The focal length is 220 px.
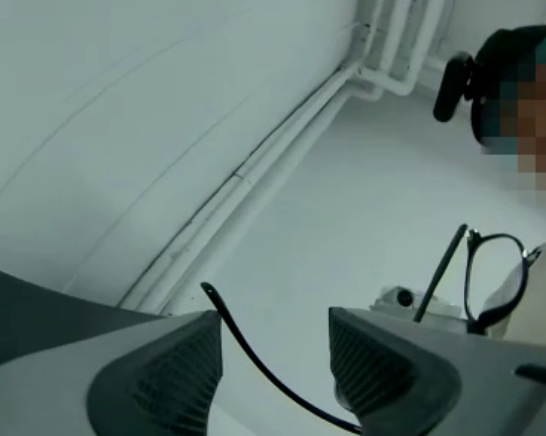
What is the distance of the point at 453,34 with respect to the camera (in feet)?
3.83

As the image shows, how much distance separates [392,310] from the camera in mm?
202

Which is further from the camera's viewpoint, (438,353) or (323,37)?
(323,37)

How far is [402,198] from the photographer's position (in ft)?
3.68

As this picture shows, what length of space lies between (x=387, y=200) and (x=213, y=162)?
2.968 ft

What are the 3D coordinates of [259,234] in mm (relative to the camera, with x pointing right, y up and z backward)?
(-62, -77, -1044)

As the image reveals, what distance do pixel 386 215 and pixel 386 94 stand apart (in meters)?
1.09

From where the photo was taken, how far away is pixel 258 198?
1.03 metres

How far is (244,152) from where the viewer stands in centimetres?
87.0

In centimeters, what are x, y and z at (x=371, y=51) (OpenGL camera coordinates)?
(64.5, 108.9, -118.3)

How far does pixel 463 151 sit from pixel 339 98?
3.135ft

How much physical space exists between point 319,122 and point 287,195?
51.4cm

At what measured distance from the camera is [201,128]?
24.10 inches

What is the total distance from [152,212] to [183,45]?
1.474 feet

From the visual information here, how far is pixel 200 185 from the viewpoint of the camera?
74.2 cm

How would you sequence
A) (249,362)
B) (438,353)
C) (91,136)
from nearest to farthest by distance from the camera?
(438,353) → (91,136) → (249,362)

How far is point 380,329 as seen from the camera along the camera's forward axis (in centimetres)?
6.5

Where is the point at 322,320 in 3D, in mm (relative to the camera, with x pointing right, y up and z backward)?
(204, -433, -892)

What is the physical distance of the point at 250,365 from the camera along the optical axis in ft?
2.68

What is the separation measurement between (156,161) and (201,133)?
162mm

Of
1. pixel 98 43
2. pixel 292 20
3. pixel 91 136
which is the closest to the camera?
pixel 98 43

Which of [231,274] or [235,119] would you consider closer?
[235,119]

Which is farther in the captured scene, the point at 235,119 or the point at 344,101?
the point at 344,101
